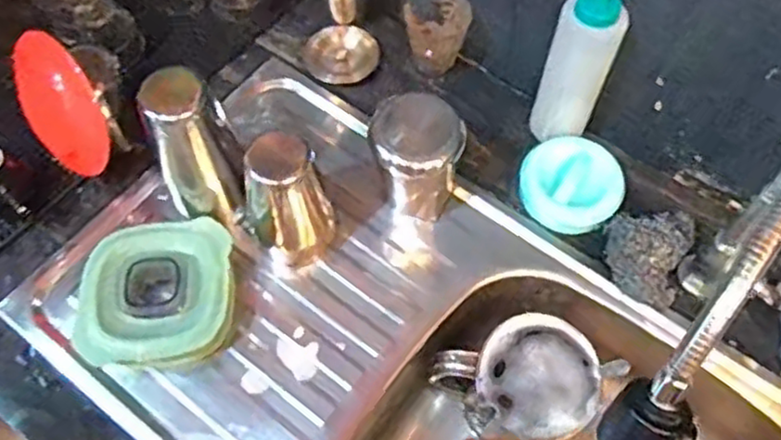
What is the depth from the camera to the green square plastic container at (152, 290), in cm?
65.6
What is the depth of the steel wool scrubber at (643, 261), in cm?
68.3
